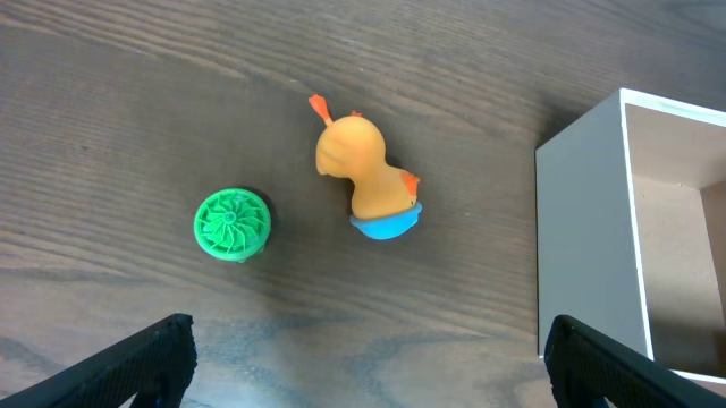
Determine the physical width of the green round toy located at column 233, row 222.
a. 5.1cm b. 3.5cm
a
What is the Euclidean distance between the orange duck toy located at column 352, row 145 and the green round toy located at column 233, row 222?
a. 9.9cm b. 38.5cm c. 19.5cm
a
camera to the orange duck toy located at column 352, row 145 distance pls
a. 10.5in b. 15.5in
a
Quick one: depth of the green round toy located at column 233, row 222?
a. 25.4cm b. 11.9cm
a
